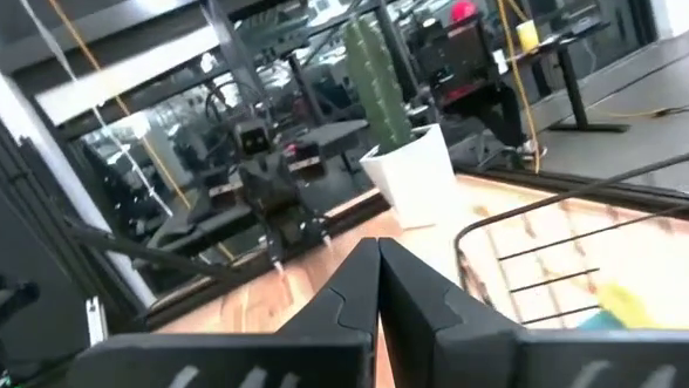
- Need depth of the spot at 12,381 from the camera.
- 0.71 m.
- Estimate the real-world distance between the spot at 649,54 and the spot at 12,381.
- 5.97 m.
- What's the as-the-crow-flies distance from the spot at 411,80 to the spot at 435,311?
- 4.17 m.
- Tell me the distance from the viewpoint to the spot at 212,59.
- 3.53 m.
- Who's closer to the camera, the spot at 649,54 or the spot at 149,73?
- The spot at 149,73.
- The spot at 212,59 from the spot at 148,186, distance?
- 1.38 m.
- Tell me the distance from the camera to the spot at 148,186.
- 3.66 m.
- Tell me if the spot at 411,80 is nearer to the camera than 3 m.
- No.
